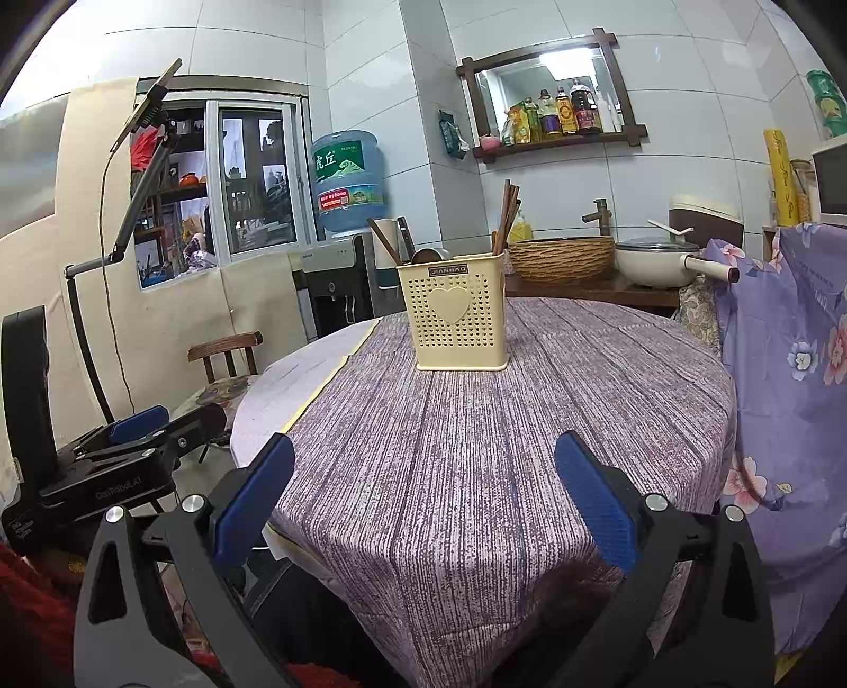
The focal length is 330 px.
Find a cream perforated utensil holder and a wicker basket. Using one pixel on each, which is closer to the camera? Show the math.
Cream perforated utensil holder: pixel (454, 299), depth ≈ 42.3 cm
Wicker basket: pixel (542, 259), depth ≈ 92.3 cm
Compare the depths: 42.3 < 92.3
Closer to the camera: cream perforated utensil holder
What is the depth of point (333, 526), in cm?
20.7
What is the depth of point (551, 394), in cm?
34.9
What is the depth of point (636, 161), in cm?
93.6
